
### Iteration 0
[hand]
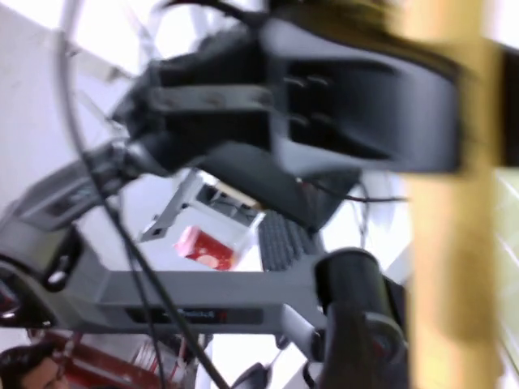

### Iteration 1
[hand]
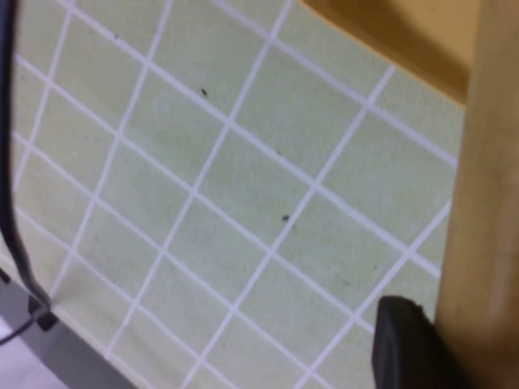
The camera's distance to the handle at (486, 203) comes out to 8.1 centimetres.
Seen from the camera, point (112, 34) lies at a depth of 23.2 centimetres.
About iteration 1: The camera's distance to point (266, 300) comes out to 24.2 centimetres.
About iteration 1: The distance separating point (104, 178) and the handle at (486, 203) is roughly 21.7 centimetres.
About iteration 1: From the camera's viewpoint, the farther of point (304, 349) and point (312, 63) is point (304, 349).
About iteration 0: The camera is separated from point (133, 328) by 43.2 centimetres.
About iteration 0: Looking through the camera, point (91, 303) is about 42.6 centimetres away.
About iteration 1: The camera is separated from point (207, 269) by 25.1 centimetres.
